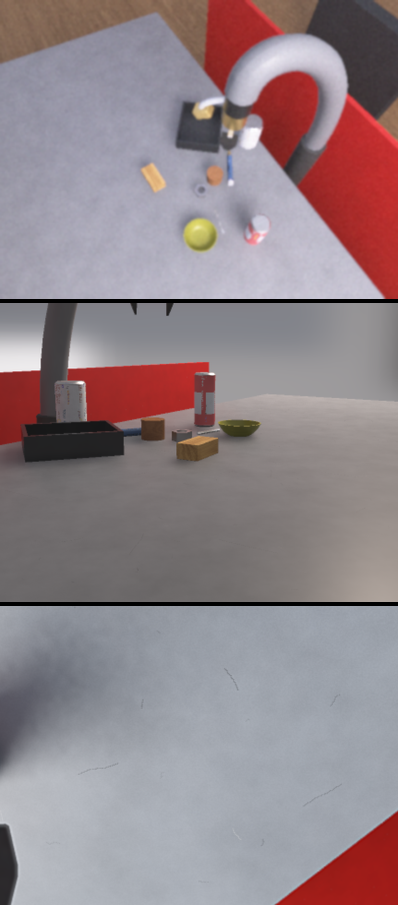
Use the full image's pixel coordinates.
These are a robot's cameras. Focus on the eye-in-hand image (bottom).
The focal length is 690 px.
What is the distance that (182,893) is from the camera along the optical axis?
17.96 inches

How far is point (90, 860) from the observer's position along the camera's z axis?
1.452 ft

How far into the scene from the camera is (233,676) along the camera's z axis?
378mm

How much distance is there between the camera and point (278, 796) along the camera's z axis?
0.418 metres

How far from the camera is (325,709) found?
1.272 ft

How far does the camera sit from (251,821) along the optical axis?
1.401 feet

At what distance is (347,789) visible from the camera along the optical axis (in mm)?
415

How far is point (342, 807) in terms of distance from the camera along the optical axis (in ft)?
1.382

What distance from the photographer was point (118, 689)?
382mm
